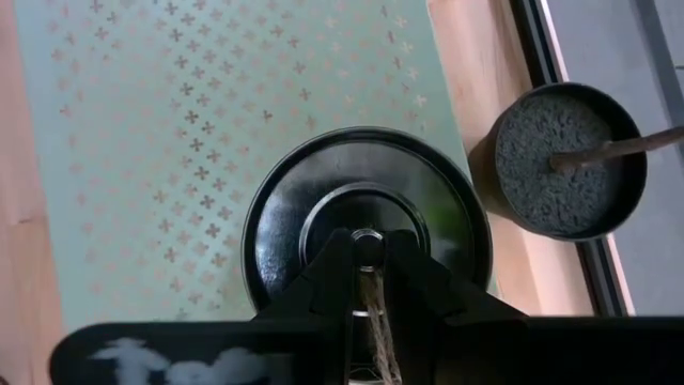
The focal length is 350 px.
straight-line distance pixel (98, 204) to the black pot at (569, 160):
40.7cm.
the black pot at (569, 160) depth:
25.7cm.
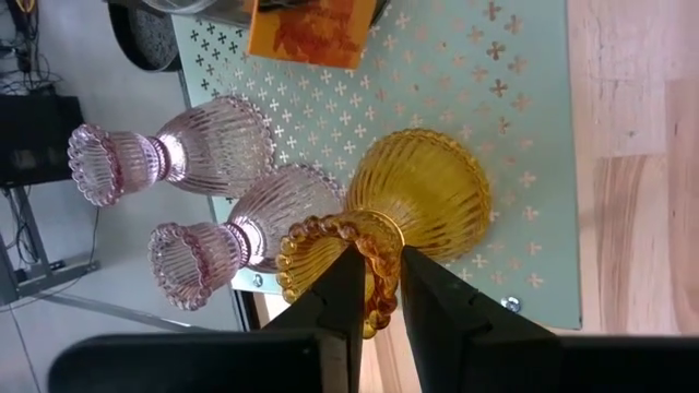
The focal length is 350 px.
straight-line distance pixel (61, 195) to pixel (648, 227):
299.0cm.
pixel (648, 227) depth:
28.4cm.
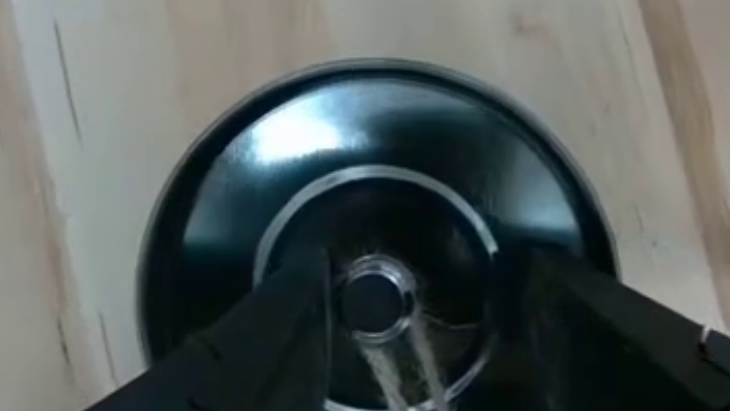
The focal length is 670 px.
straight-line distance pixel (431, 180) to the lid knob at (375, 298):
2.3cm.
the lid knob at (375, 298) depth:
11.7cm.
